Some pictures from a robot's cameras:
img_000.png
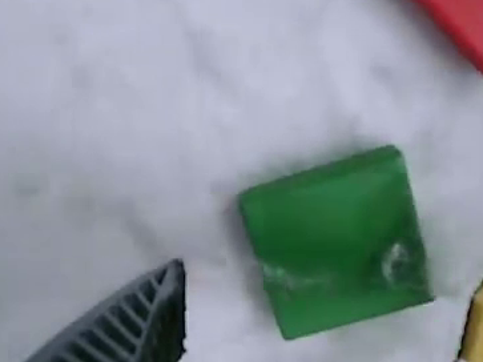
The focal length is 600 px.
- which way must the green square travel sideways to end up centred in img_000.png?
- Left.
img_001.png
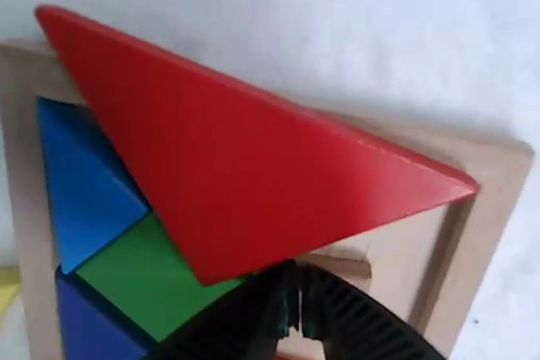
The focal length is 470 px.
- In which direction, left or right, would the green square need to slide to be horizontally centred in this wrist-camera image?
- Right.
